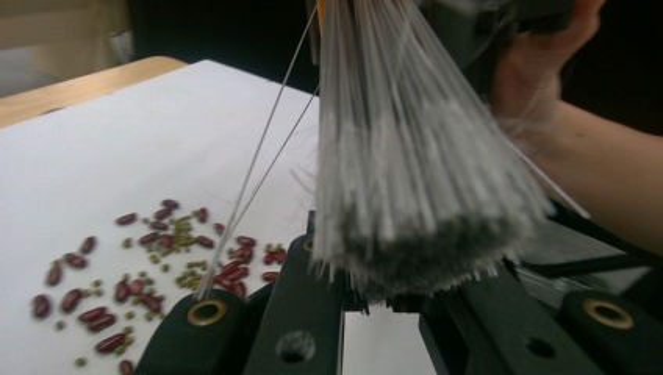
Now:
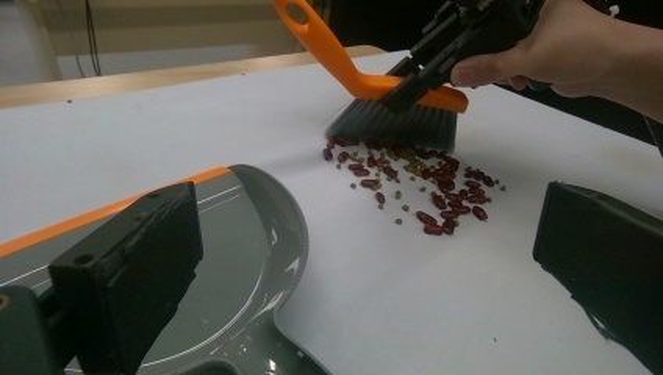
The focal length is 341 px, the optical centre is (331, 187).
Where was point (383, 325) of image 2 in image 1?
out of view
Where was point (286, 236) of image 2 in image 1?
out of view
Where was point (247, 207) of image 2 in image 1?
out of view
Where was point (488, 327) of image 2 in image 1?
out of view
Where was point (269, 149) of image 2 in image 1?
out of view
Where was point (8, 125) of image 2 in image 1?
out of view
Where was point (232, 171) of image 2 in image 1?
out of view
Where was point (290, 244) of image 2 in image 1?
out of view
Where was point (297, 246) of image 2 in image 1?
out of view
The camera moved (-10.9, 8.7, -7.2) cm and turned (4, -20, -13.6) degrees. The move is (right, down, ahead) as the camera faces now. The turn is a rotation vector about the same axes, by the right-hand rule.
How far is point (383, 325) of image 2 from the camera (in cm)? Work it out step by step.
Same point in image 1: out of view, so can't triangulate
Estimated depth ≈ 19.5 cm
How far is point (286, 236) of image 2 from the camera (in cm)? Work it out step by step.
Same point in image 1: out of view, so can't triangulate
Estimated depth ≈ 21.5 cm
